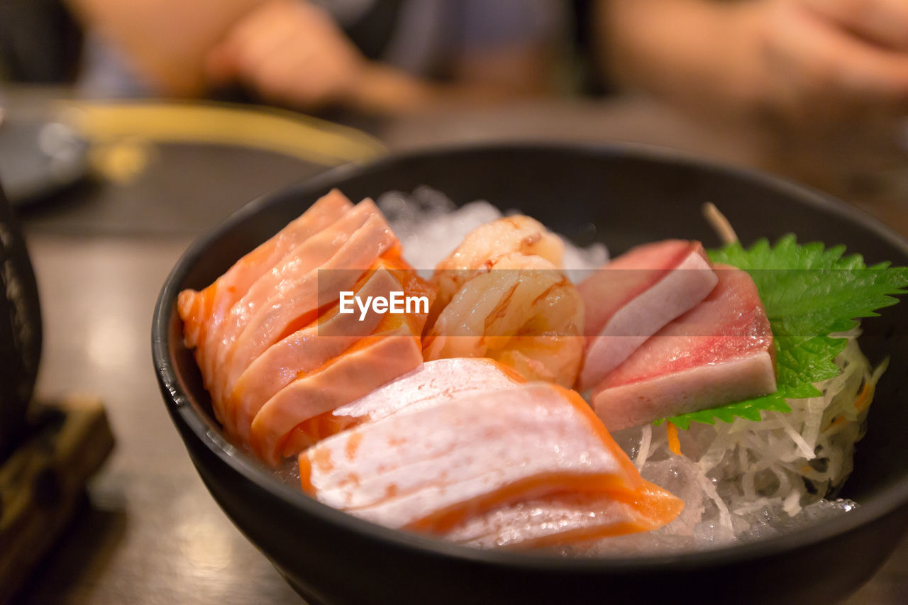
Question: I'm about to grab the peeled shrimp @ x=514, y=320. How wide is it? Answer in a sentence.
Answer: Side to side, the width of the peeled shrimp @ x=514, y=320 is about 3.4 cm.

Question: Depth reading at the peeled shrimp @ x=514, y=320? Answer in a sentence.
Answer: Seen from the camera, the peeled shrimp @ x=514, y=320 lies at a depth of 20.3 cm.

Question: How far away does the orange salmon slice @ x=244, y=276 sit from the point where this was shot? Answer in a sentence.
Answer: The orange salmon slice @ x=244, y=276 sits 20.5 cm from the camera.

Question: Report the depth value at the salmon sashimi slice @ x=467, y=459. Answer in a sentence.
Answer: In camera coordinates, the salmon sashimi slice @ x=467, y=459 has a depth of 16.3 cm.

